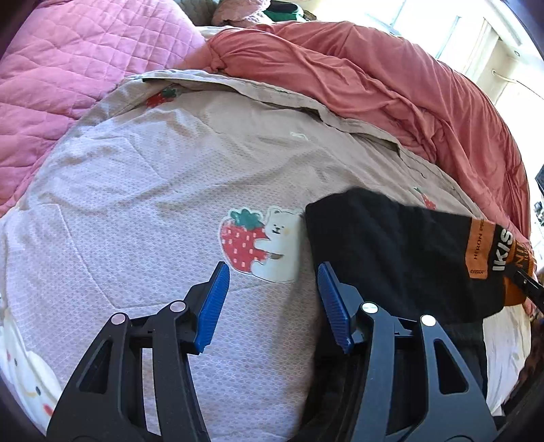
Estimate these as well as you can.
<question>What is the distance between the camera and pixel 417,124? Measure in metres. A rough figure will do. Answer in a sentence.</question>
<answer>In camera coordinates, pixel 417,124 has a depth of 0.45 m.</answer>
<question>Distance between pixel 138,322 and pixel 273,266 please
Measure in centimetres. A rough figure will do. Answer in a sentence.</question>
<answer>Measured point to point, pixel 138,322 and pixel 273,266 are 13 cm apart.</answer>
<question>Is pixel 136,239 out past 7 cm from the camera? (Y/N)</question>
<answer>Y</answer>
